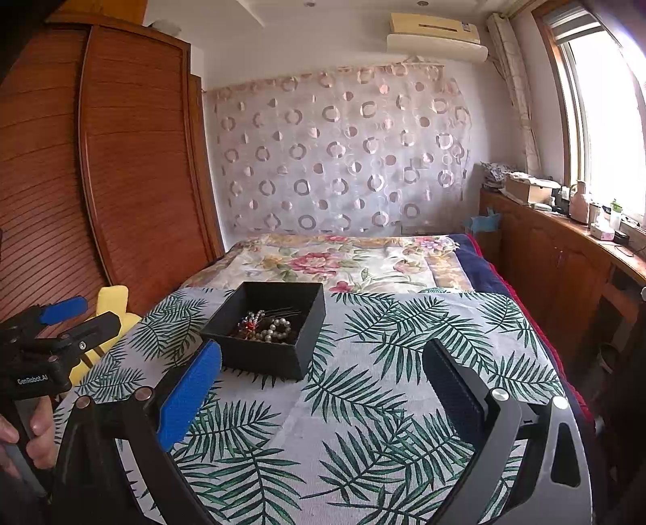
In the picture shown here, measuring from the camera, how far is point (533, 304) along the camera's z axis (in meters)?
1.107

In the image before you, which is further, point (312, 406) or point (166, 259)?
point (166, 259)

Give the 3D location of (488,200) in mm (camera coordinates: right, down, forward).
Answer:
(1370, -590, 1654)

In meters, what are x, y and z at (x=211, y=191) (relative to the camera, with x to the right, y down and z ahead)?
(-1.061, -0.781, 2.135)

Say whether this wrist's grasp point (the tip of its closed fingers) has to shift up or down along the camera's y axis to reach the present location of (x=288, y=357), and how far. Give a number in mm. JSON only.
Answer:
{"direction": "down", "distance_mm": 51}

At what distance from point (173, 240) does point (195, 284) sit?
0.993 ft

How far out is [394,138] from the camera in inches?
69.15

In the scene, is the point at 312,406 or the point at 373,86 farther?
the point at 373,86

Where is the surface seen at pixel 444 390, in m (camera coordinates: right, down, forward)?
(0.047, 0.045, 0.079)

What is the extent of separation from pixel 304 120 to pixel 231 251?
127.4cm

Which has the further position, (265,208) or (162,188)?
(265,208)

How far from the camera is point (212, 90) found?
173.6 cm

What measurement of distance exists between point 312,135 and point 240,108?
74.1cm

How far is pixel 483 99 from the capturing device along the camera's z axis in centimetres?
140.4

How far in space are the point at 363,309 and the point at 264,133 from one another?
2.070 m

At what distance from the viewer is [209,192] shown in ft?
6.761

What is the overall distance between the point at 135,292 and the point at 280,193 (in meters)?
1.568

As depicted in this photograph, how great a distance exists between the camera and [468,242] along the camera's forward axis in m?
1.251

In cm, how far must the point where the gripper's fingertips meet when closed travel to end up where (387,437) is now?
14.0

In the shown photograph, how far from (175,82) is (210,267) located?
108.3 centimetres

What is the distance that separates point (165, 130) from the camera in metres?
0.913

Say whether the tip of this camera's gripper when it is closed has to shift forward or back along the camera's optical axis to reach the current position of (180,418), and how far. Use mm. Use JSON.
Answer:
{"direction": "back", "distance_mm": 66}

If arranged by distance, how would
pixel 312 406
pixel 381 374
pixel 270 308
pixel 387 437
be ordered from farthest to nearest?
pixel 270 308 → pixel 381 374 → pixel 312 406 → pixel 387 437

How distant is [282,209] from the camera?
2191 millimetres

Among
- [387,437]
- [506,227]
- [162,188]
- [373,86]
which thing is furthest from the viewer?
[373,86]

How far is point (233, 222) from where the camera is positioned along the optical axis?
2.311 meters

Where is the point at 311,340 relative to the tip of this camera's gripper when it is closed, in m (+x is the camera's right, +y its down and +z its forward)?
(-0.014, 0.045, 0.161)
